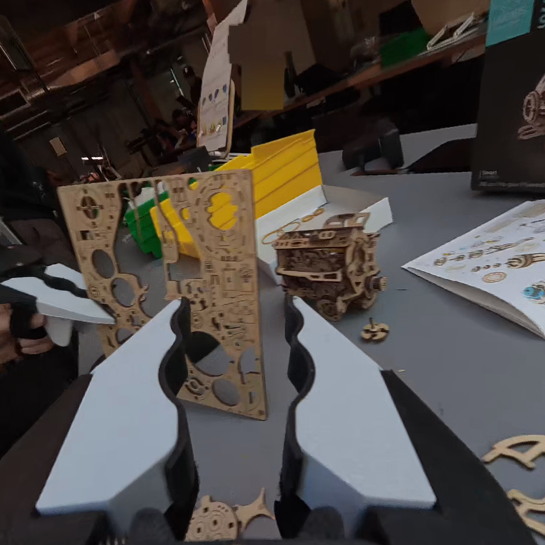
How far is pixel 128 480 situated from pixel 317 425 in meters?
0.04

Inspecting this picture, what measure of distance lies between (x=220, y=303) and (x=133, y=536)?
0.20 metres

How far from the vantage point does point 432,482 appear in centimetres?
6.3

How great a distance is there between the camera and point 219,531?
18.4cm

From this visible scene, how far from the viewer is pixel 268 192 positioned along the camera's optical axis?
2.053ft

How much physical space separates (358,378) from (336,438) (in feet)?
0.07

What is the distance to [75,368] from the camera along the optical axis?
727 millimetres

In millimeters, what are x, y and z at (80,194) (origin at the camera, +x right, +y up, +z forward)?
(-148, 58, 266)

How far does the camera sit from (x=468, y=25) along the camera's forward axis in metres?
1.99

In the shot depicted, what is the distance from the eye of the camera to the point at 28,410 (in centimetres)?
73.5

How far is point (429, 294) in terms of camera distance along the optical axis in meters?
0.32

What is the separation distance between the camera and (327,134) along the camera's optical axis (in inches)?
184.47

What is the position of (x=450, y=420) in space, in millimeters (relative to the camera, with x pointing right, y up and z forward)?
(106, -90, 205)

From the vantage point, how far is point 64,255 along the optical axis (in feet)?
2.99

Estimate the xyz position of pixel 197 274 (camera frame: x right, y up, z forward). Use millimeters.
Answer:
(-134, -8, 604)
